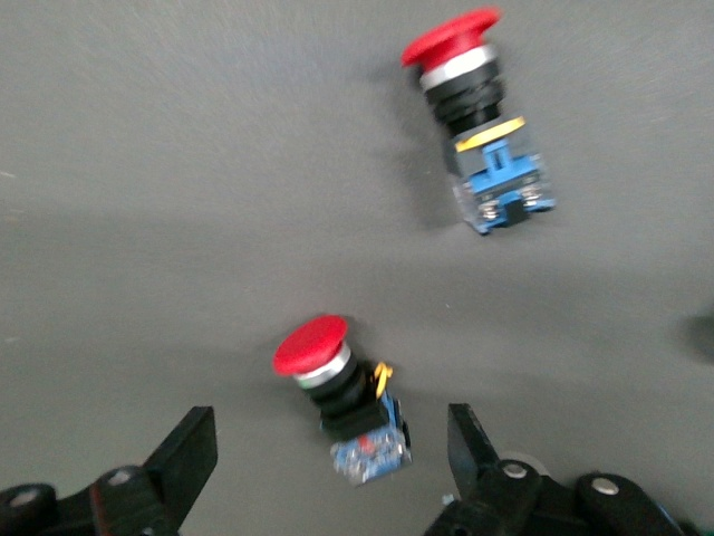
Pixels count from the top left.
- estimated 3D distance, the spot at pixel <320, 214> to the spot at pixel <19, 279>: 6.2 in
- more distant of the spot at pixel <526, 175> / the spot at pixel <223, 287>: the spot at pixel <223, 287>
- d(the spot at pixel <556, 474>, the spot at pixel <518, 391>): 2.3 in
